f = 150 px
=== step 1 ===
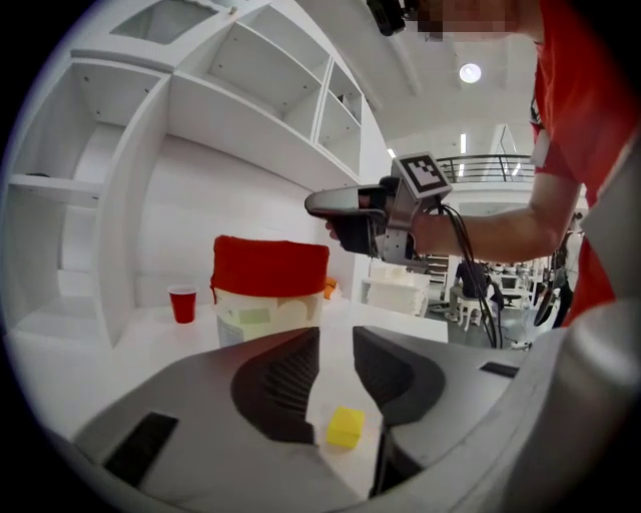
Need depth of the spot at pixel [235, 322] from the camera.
165 millimeters
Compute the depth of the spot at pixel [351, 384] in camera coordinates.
170 millimeters
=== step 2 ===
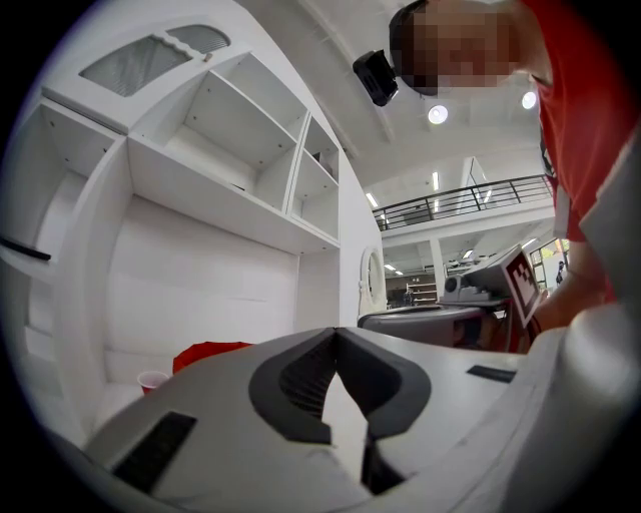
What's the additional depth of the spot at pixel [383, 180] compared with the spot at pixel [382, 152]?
525 millimeters
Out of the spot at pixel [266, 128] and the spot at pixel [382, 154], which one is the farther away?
the spot at pixel [382, 154]
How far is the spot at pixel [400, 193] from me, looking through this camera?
3727 millimeters
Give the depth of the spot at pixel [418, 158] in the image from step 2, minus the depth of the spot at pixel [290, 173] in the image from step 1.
2364 millimeters
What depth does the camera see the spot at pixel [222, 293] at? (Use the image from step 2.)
426 millimeters
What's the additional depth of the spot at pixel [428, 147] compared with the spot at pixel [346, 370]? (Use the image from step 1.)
2545 millimeters
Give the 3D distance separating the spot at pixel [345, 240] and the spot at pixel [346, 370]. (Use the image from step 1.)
199 millimeters
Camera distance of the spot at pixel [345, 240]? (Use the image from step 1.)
219 millimeters
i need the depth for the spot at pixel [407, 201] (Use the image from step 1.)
166 millimeters
